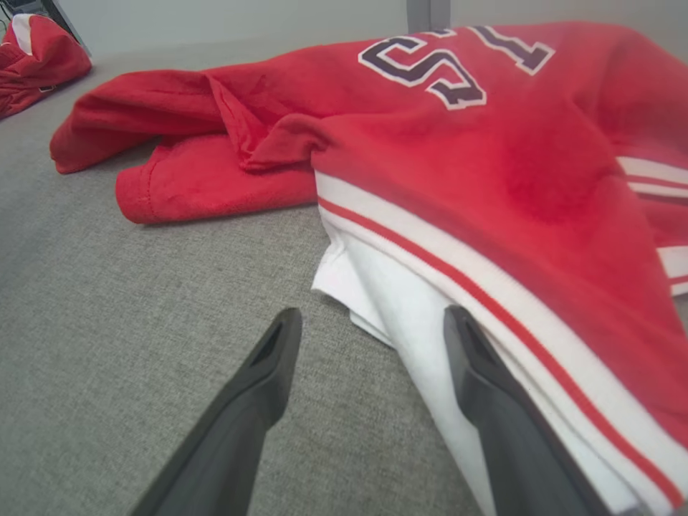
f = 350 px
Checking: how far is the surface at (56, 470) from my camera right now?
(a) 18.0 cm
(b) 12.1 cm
(b)
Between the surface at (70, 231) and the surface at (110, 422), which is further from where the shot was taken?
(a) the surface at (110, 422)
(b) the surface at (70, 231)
(b)
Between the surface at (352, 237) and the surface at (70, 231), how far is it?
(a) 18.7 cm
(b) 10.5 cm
(a)
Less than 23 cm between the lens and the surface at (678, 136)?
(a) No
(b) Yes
(b)
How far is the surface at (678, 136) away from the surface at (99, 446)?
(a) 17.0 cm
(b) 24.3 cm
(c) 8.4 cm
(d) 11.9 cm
(b)
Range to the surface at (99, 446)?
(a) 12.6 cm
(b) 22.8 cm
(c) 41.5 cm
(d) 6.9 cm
(a)
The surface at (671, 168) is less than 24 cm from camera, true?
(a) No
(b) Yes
(b)
